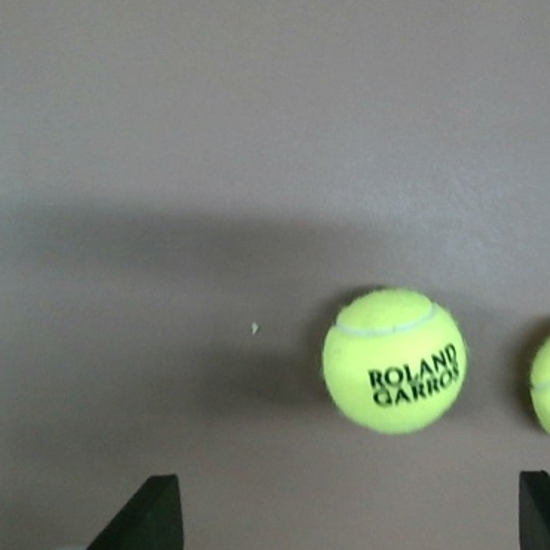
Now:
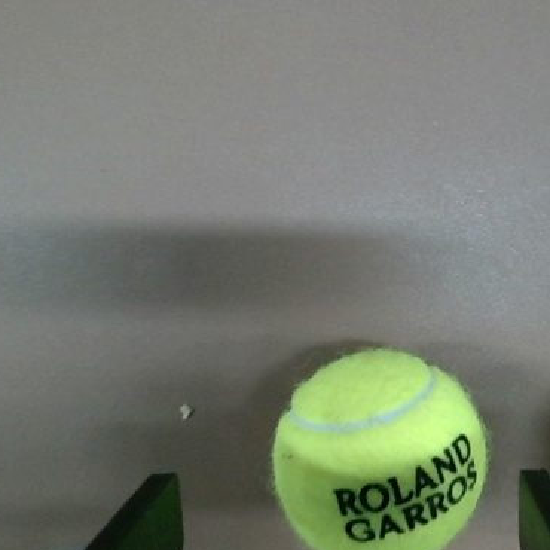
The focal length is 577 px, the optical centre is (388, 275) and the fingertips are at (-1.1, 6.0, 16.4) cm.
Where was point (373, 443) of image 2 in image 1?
[394, 343]
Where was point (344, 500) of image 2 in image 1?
[374, 377]
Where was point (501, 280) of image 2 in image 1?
[484, 249]
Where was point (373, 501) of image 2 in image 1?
[393, 379]
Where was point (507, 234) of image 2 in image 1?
[491, 217]
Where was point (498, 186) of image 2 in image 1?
[487, 182]
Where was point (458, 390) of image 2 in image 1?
[450, 318]
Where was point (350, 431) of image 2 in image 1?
[379, 335]
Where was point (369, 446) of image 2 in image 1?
[392, 345]
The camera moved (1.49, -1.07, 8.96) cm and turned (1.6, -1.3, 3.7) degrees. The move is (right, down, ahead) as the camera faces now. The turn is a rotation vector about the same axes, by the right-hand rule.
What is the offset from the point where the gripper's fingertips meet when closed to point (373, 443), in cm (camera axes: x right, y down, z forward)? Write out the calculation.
Match in image 1: (394, 343)
Lens distortion: small
Corrected for the turn = (394, 343) rotated by (-1.6, 1.3, -3.7) degrees = (412, 358)
Parallax in y = 358 - 443 = -85 px
Pixels from centre = 358 - 275 = 83 px
Depth = (focal length * move down - pixels from centre * move ahead) / parallax = (577 * (-1.07) - 83 * 8.96) / (-85) = (-617.39 - 743.68) / (-85) = -1361.07 / (-85) = 16.0 cm
Right of the camera = (x - centre x) * depth / focal length = (373 - 388) * 16.0 / 577 = -0.4 cm
Down from the camera = (y - centre y) * depth / focal length = (443 - 275) * 16.0 / 577 = 4.7 cm
Offset = (right, down, depth) - fingertips = (-0.4, 4.7, 16.0) - (-1.1, 6.0, 16.4) = (0.7, -1.3, -0.4) cm
Would the fingertips close on that exact spot? maybe
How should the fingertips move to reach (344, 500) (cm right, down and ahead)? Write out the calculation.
Match in image 1: (374, 377)
Lens distortion: small
Corrected for the turn = (374, 377) rotated by (-1.6, 1.3, -3.7) degrees = (394, 394)
Parallax in y = 394 - 500 = -106 px
Pixels from centre = 394 - 275 = 119 px
Depth = (focal length * move down - pixels from centre * move ahead) / parallax = (577 * (-1.07) - 119 * 8.96) / (-106) = (-617.39 - 1066.24) / (-106) = -1683.63 / (-106) = 15.9 cm
Right of the camera = (x - centre x) * depth / focal length = (344 - 388) * 15.9 / 577 = -1.2 cm
Down from the camera = (y - centre y) * depth / focal length = (500 - 275) * 15.9 / 577 = 6.2 cm
Offset = (right, down, depth) - fingertips = (-1.2, 6.2, 15.9) - (-1.1, 6.0, 16.4) = (-0.1, 0.2, -0.5) cm
Would the fingertips close on that exact spot? yes
